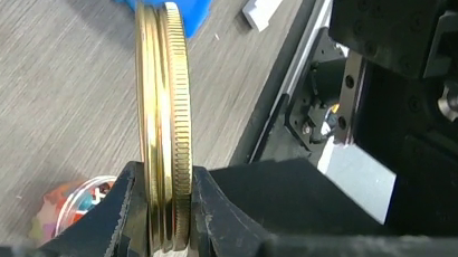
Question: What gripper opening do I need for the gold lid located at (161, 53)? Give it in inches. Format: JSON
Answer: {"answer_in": 0.5}

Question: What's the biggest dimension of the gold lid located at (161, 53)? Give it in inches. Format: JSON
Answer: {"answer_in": 2.6}

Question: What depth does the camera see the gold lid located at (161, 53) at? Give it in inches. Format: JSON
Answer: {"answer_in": 4.4}

